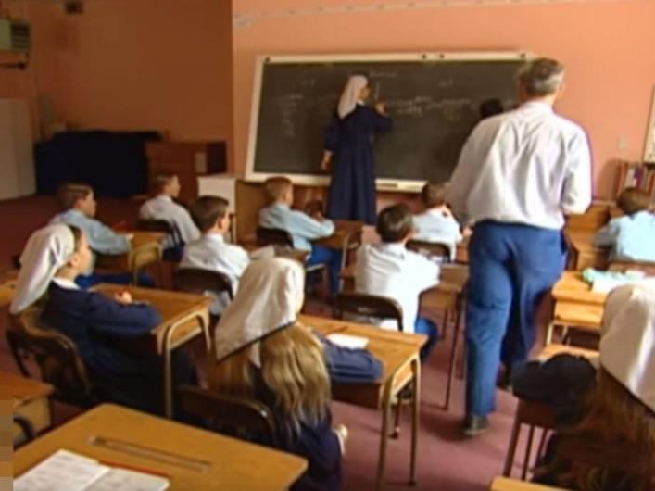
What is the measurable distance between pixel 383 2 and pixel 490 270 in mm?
3573

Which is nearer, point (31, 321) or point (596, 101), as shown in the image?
point (31, 321)

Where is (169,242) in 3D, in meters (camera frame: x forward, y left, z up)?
(4.67, 1.16, 0.02)

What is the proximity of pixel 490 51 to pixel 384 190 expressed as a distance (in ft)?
4.78

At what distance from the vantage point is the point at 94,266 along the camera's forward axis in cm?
400

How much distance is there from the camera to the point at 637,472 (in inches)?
67.5

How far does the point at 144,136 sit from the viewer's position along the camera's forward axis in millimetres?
9830

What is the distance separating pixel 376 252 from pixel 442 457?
0.96 m

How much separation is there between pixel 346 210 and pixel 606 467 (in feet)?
13.6

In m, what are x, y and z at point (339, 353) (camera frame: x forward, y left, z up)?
(2.16, -0.04, -0.36)

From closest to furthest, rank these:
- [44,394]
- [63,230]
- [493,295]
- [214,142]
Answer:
[44,394] < [63,230] < [493,295] < [214,142]

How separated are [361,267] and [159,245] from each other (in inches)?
65.9

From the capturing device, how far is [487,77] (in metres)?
5.36

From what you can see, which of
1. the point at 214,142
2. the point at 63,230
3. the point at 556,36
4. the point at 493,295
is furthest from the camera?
the point at 214,142

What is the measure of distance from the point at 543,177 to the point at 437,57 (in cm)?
295

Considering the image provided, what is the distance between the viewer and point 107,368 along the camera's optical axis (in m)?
2.58

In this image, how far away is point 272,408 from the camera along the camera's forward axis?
1.94m

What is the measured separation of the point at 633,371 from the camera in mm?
1681

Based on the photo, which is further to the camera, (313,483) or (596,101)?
(596,101)

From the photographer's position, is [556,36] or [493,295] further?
[556,36]

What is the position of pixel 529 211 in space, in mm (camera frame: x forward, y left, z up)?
(2876, -876, 147)

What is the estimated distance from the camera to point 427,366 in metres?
3.85

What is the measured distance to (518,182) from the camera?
2.87 meters
